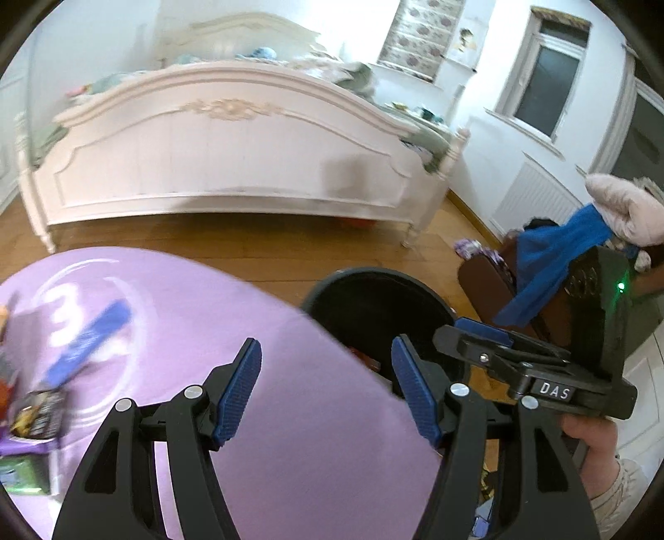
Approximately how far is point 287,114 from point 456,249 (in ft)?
4.223

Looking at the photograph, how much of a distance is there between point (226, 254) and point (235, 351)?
35.53 inches

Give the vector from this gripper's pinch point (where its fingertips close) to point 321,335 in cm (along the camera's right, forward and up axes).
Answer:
(-0.4, 6.1, -1.0)

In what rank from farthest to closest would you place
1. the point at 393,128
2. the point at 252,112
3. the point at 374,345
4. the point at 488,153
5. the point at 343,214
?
the point at 488,153
the point at 343,214
the point at 393,128
the point at 252,112
the point at 374,345

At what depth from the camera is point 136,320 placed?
154 millimetres

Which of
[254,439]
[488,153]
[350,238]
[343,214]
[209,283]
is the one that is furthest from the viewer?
[488,153]

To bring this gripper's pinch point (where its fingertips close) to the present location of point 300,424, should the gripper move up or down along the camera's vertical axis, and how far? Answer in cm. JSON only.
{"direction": "down", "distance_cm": 5.9}

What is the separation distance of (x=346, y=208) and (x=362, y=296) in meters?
0.705

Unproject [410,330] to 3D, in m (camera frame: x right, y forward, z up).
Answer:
(0.168, 0.485, -0.107)

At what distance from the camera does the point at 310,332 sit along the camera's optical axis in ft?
0.627

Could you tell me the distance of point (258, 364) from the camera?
0.371 ft

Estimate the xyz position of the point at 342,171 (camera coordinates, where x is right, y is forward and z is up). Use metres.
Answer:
(0.065, 0.938, 0.410)

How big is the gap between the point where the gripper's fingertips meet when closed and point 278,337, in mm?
63

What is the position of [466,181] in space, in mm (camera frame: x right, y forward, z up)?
(1229, 1897, 834)

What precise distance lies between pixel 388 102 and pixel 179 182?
216.2 cm

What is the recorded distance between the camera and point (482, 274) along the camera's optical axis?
3.526 feet

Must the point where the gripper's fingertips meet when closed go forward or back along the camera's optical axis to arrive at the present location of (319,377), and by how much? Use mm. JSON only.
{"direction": "forward", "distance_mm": 38}

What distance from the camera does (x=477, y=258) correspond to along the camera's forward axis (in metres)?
1.115

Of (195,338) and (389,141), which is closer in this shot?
(195,338)

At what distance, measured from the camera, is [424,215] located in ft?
3.892

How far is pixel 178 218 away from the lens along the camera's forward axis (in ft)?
3.455

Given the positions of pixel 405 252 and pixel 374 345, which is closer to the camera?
pixel 374 345

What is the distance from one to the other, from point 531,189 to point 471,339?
1814mm

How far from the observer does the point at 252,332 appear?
0.586 feet

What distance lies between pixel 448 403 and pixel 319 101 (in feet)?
2.869

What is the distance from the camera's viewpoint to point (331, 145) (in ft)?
2.746
